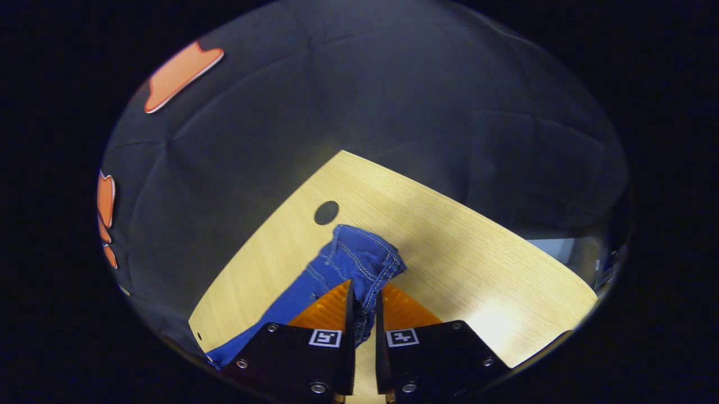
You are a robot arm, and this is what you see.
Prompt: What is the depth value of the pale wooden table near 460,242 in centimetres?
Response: 17.5 cm

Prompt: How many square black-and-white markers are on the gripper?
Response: There are two square markers on the gripper.

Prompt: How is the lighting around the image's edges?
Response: Very dark, nearly black

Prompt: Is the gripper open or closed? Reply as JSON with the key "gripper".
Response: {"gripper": "open"}

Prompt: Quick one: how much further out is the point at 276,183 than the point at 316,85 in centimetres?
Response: 9.0 cm

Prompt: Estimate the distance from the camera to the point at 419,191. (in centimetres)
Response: 24.3 cm

